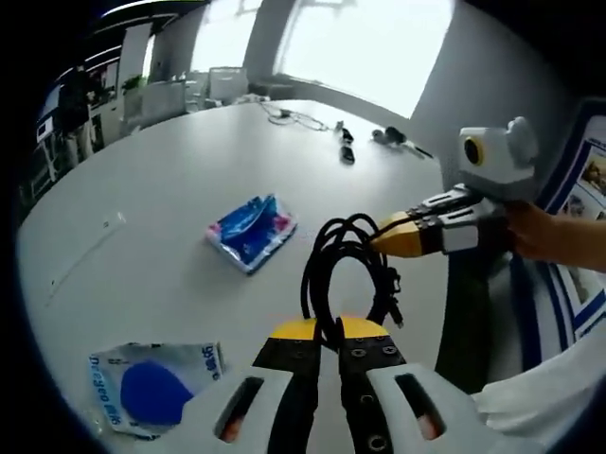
What distance separates the bench at x=169, y=236 from the point at x=244, y=132 (mm)? Just the number. 501
Depth reading at the bench at x=169, y=236 (mm)? Just the number. 257
Hey, which is nearer the camera, the point at x=207, y=331 or the point at x=244, y=132? point at x=207, y=331
Need depth of the point at x=233, y=177 from the camera. Report lengths in mm. Just the number. 406
How far into the scene is the point at x=187, y=130, counting from the camera (mm)? Just the number. 545
which is nearer, the point at x=448, y=112 or the point at x=279, y=187 point at x=279, y=187
Quick one: depth of the point at x=383, y=167 (mm)? Just the number. 686
